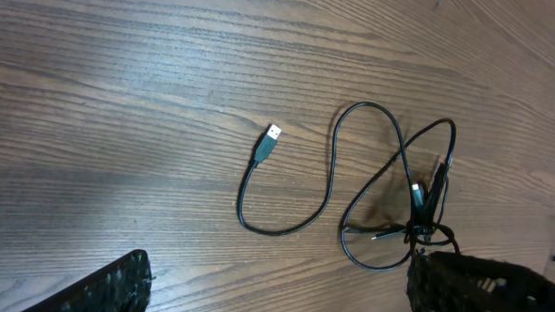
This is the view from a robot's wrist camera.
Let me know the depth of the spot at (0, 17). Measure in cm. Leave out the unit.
20.8
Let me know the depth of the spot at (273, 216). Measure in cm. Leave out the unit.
34.3
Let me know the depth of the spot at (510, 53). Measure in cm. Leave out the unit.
50.0
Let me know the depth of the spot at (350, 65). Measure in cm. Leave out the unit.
35.0
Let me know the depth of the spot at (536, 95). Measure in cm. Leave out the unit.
57.0
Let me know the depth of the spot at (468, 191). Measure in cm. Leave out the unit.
52.7
